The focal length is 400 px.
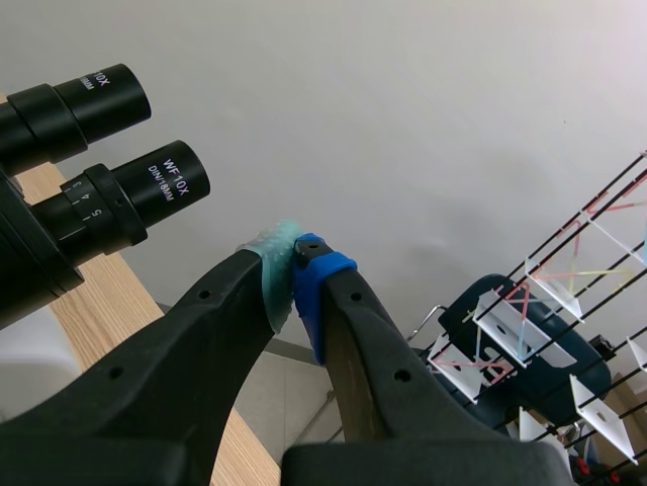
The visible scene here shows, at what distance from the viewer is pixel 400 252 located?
4.184 feet

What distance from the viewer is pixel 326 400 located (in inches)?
62.86

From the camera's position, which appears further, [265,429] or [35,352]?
[265,429]

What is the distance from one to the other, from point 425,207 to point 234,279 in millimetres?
1123

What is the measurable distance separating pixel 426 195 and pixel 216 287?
1.11 metres

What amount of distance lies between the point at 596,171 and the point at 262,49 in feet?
3.22

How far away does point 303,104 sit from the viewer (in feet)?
3.16

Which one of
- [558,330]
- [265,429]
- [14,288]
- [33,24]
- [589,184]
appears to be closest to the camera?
[14,288]

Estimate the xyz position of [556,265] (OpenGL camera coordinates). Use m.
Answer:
(0.699, -0.077, -1.211)

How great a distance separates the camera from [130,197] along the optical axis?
15.5 centimetres

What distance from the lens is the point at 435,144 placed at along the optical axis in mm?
1048

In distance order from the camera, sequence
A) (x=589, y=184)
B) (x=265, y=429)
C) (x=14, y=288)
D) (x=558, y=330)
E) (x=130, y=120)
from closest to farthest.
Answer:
1. (x=14, y=288)
2. (x=130, y=120)
3. (x=558, y=330)
4. (x=589, y=184)
5. (x=265, y=429)

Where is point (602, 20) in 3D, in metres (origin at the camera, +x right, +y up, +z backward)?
(0.615, 0.497, -0.882)

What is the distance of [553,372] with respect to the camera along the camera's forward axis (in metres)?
1.02

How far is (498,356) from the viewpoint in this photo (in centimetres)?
97.5

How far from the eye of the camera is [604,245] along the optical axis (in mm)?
1214

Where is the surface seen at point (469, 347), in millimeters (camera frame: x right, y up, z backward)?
(377, -289, -1066)

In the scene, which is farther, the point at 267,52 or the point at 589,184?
the point at 589,184

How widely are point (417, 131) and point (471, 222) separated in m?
0.36

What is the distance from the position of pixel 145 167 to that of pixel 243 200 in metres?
0.98

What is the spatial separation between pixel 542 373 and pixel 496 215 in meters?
0.46

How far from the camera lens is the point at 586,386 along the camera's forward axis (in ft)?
3.33

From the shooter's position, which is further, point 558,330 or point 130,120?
point 558,330
